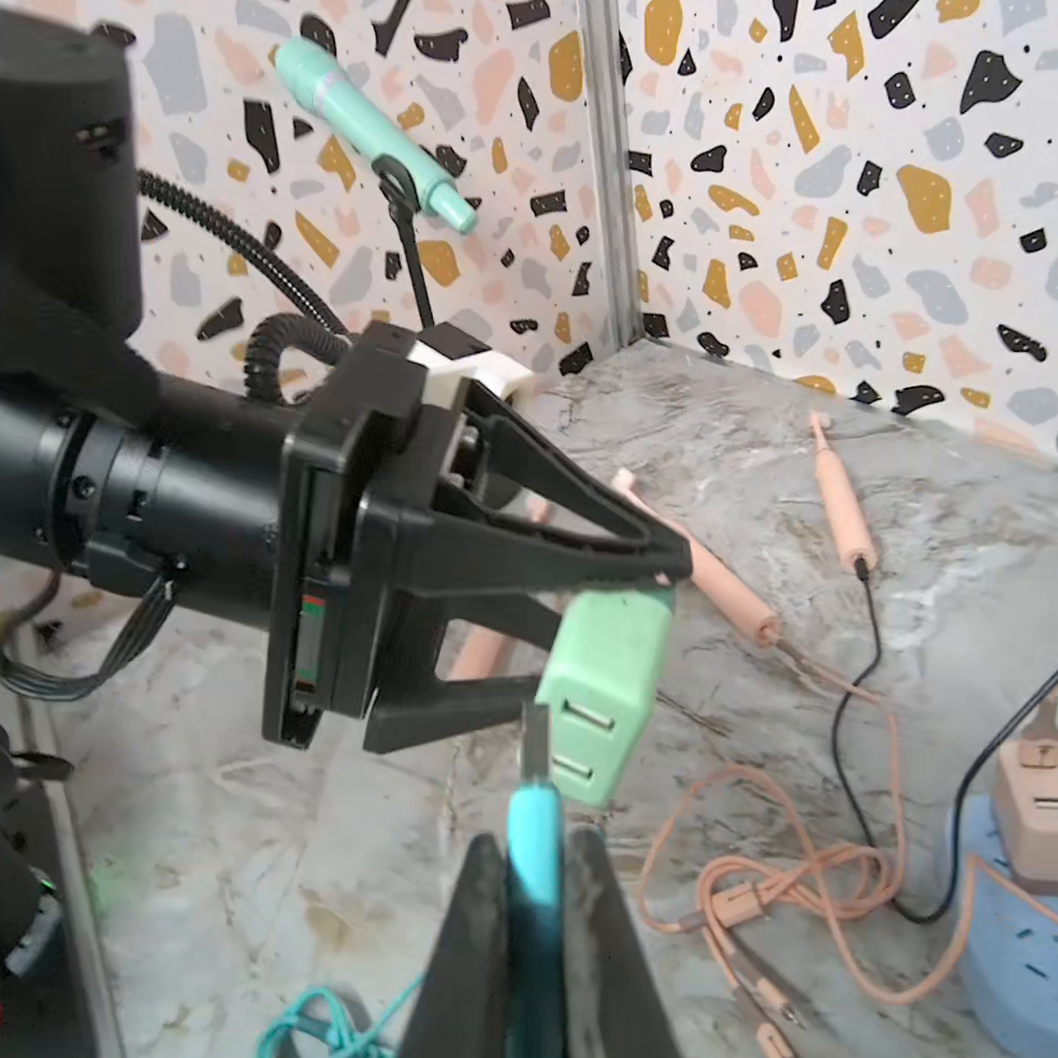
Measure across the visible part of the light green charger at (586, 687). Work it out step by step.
Actual span ≈ 2.5 cm
Endpoints: (541, 677), (653, 704)
Apparent span = √((653 − 541)² + (704 − 677)²) = 115 px
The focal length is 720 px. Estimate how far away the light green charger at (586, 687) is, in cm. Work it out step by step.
Distance from the camera = focal length × actual span ÷ apparent span = 720 × 2.5 ÷ 115 = 15.7 cm
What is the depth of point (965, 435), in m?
0.65
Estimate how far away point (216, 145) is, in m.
0.63
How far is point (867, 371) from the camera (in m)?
0.73
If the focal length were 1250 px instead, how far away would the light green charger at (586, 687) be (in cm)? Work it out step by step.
Distance from the camera = focal length × actual span ÷ apparent span = 1250 × 2.5 ÷ 115 = 27.2 cm
